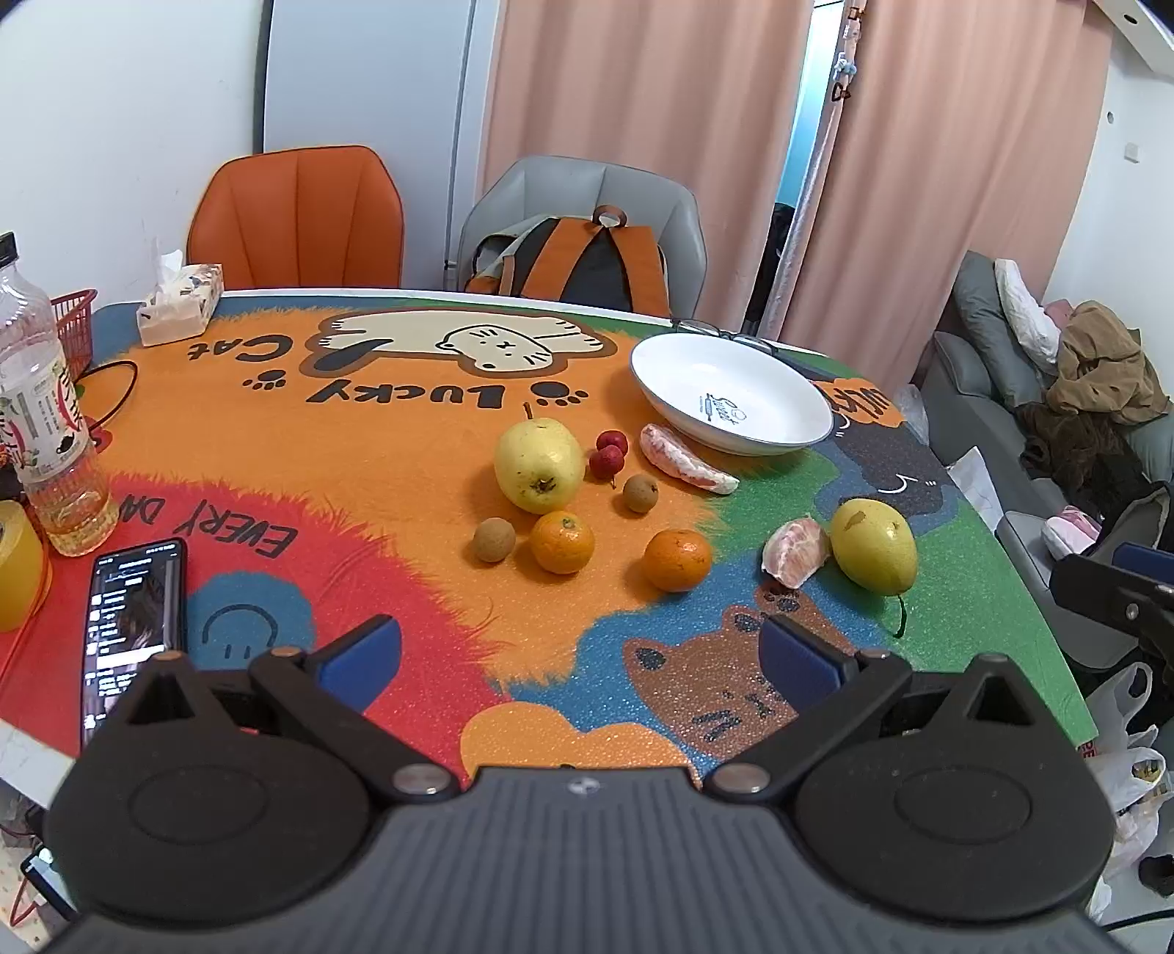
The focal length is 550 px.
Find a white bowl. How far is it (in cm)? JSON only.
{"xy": [723, 392], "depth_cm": 55.7}
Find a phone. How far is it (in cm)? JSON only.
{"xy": [136, 588], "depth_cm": 24.8}
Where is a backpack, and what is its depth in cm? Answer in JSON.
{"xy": [569, 260], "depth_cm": 89.6}
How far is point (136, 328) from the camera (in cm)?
51.6
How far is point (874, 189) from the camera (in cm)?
148.1
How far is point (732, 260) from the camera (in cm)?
168.9
